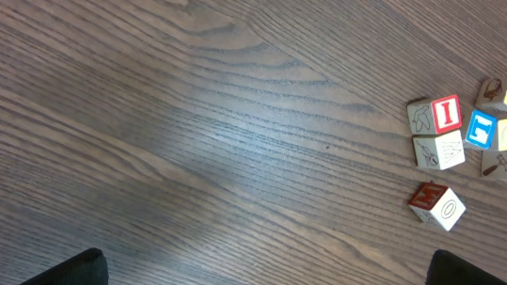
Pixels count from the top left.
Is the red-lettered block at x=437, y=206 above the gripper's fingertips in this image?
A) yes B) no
A) yes
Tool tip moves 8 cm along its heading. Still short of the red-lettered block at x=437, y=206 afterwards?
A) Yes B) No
A) Yes
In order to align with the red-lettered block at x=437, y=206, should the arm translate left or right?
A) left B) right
B) right
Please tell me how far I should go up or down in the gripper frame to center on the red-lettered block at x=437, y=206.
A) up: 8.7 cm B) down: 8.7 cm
B) down: 8.7 cm
